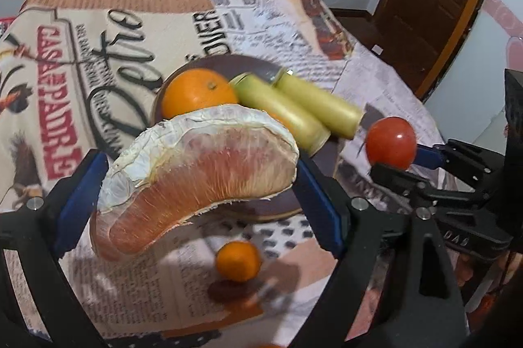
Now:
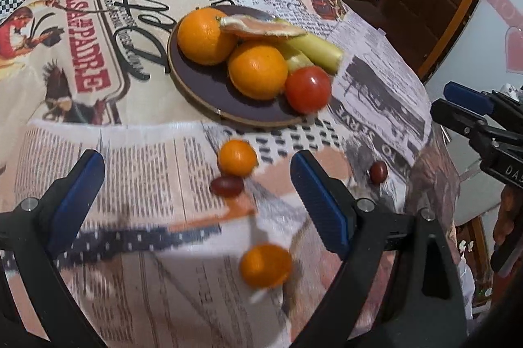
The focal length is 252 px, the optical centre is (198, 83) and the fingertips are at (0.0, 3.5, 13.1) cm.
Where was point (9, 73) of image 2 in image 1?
out of view
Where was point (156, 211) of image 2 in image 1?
[147, 317]
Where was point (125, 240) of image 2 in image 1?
out of view
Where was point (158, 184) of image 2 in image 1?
[149, 291]
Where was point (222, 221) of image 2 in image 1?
[221, 326]
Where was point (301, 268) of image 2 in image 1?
out of view
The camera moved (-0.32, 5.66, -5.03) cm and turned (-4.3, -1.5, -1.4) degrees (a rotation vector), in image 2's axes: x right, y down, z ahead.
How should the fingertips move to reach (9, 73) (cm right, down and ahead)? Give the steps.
Match in image 1: out of view, so can't triangulate
Estimated depth ≈ 23.2 cm
Right of the camera ≈ -22.0 cm
Down from the camera ≈ -1.2 cm
From the fingertips = (right, down, depth) - fingertips = (-22.0, -1.2, 23.2) - (0.0, 3.5, 13.1) = (-22.0, -4.7, 10.1) cm
Would closing now pinch that exact spot? no
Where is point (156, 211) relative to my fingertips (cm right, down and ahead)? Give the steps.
Match in image 1: (147, 317)
Lens distortion: too large to triangulate
Estimated depth ≈ 18.0 cm
Right of the camera ≈ -3.4 cm
Down from the camera ≈ 10.2 cm
From the fingertips = (right, down, depth) - fingertips = (-3.4, 10.2, 18.0) - (0.0, 3.5, 13.1) = (-3.4, 6.7, 4.9) cm
Would closing now pinch that exact spot? no
